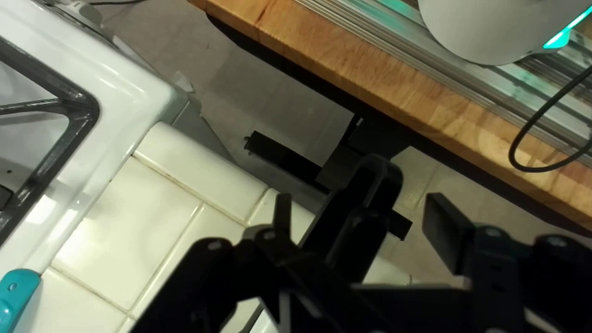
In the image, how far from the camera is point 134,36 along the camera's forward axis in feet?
4.49

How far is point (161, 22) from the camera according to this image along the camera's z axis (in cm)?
138.1

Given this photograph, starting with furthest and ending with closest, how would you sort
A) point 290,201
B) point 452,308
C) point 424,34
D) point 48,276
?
point 424,34 > point 48,276 > point 290,201 > point 452,308

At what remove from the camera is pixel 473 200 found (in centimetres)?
132.7

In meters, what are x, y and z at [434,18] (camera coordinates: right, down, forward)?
(0.140, -0.154, 0.348)

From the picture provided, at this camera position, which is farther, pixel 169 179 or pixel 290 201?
pixel 169 179

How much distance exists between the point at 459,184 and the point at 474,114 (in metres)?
1.05

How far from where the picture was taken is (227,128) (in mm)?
1321

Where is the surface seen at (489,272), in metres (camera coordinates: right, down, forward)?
(0.052, 0.028, 0.092)

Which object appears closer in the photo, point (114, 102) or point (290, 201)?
point (290, 201)

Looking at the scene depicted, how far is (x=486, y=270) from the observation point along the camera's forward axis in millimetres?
93

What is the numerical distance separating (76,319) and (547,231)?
156.1 centimetres

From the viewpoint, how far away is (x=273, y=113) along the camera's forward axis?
1338 millimetres

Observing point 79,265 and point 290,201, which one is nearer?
point 290,201

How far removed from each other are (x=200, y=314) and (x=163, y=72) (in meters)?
1.42

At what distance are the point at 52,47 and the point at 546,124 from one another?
511 mm

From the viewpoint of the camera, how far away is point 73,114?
0.31 m

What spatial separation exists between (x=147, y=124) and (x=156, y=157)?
0.03m

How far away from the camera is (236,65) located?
1.36 meters

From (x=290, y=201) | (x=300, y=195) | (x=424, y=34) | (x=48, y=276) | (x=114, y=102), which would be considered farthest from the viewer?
(x=300, y=195)

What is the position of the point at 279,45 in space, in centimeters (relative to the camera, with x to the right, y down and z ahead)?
(-2.1, -14.4, 39.6)

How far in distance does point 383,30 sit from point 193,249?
0.35 meters

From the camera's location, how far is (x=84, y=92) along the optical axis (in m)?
0.32
